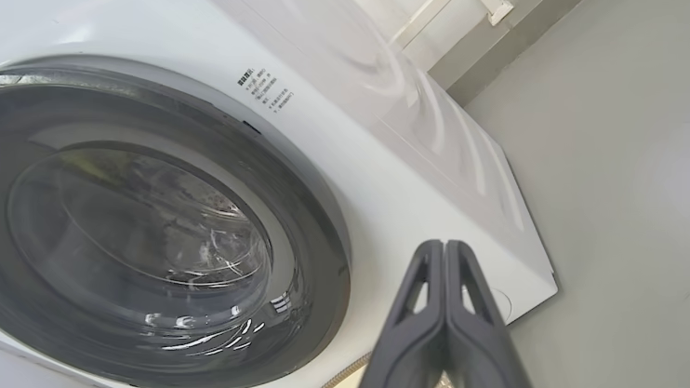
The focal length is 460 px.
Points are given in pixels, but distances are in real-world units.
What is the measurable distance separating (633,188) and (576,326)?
0.212 m

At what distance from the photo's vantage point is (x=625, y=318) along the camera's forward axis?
0.482 meters

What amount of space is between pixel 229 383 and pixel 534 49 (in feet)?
3.259

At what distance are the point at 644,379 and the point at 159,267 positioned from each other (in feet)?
1.966

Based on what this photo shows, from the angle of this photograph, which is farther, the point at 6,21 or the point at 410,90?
the point at 410,90

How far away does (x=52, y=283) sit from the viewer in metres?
0.615

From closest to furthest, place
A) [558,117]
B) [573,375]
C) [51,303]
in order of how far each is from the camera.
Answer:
[573,375] < [51,303] < [558,117]

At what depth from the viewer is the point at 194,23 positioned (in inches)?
16.11

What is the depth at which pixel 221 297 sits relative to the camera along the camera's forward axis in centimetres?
65.0

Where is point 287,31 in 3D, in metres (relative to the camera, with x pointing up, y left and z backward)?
(0.162, 0.055, -0.463)

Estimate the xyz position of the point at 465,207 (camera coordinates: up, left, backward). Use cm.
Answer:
(-1.6, -13.6, -50.2)

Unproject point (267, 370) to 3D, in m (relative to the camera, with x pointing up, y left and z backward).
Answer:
(-0.228, 0.097, -0.622)

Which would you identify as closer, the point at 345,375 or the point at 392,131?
the point at 392,131

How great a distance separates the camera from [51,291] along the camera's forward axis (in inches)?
24.26

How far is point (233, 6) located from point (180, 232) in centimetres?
29.8

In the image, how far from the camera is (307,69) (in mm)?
440

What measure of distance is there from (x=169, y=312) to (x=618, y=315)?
57.7cm

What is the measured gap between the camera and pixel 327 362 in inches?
26.18

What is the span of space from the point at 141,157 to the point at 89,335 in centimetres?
27.6

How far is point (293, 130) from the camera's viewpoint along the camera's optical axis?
0.458m

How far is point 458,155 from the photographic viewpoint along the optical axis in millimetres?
596

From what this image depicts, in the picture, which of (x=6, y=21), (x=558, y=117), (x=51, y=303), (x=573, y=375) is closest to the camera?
(x=6, y=21)

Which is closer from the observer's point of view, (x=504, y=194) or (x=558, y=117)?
(x=504, y=194)
